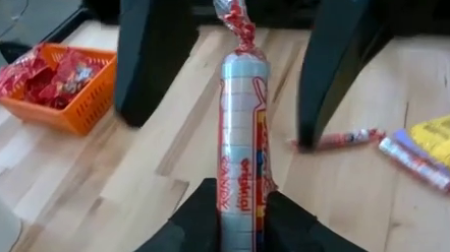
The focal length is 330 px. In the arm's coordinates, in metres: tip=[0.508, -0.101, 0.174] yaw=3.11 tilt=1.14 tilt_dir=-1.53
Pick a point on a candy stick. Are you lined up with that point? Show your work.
Candy stick: pixel (239, 142)
Where the gripper would land if it went straight down: (231, 192)
Offset right in the image ≈ 0.004 m
Offset up in the image ≈ -0.006 m, ignoring height (the point only appears above the landing spot because of the viewpoint)
Image right, in the arm's axes = (cos(yaw), sin(yaw)) = (cos(3.11), sin(3.11)) = (-1.000, 0.032)
Image up, in the arm's axes = (-sin(yaw), cos(yaw)) = (-0.032, -1.000)
Move = offset right * image right + offset up * image up = 0.004 * (-1.000, 0.032) + (-0.006) * (-0.032, -1.000) = (-0.004, 0.006) m
Target = tip + move = (0.508, -0.101) + (-0.004, 0.006) = (0.504, -0.095) m
Length of the move = sqrt((-0.004)^2 + 0.006^2) = 0.007 m
Lined up (within 0.02 m)? 0.007 < 0.02, so yes
